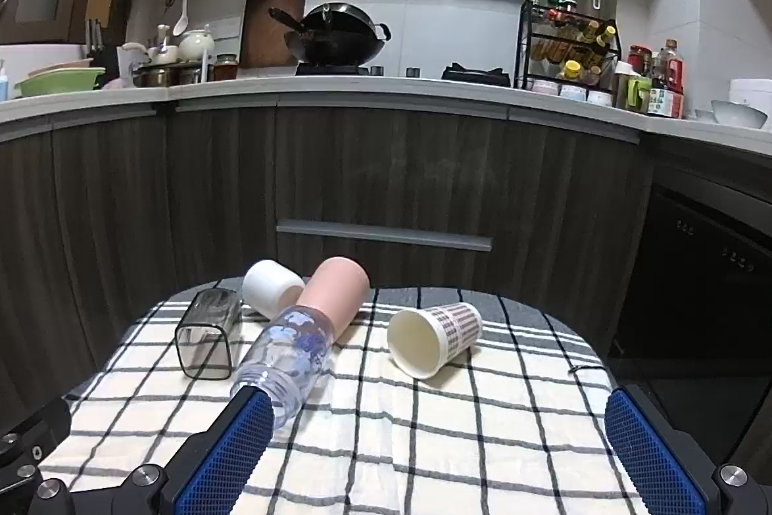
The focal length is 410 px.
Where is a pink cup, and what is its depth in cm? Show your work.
Position in the image: (338, 297)
Opposite edges: (310, 277), (358, 310)
Span in the image = √((358 − 310)² + (310 − 277)²) = 58 px
True span ≈ 6.8 cm
Depth = focal length × true span / span in the image = 410 × 6.8 / 58 = 48.1 cm
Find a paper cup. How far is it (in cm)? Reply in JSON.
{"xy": [433, 340], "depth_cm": 38.4}
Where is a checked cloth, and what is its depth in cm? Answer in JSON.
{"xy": [433, 479], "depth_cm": 28.3}
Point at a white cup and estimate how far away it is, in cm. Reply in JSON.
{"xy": [270, 285], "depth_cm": 44.7}
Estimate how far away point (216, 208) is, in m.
1.020
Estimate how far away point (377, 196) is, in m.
1.000
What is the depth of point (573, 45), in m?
1.164
